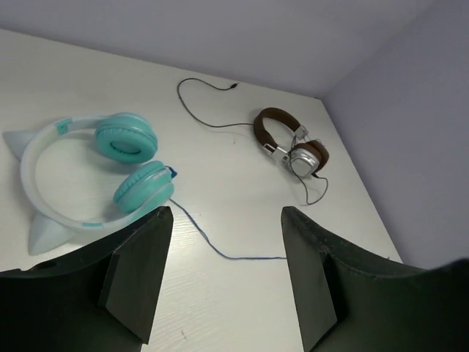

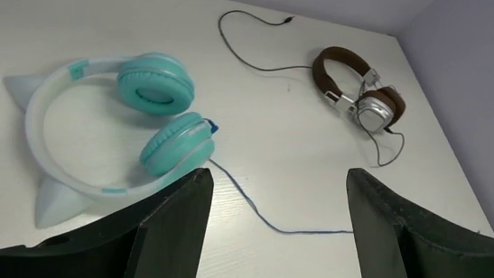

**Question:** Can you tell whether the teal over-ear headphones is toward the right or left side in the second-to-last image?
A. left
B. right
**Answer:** A. left

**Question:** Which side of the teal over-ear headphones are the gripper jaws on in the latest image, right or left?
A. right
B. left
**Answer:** A. right

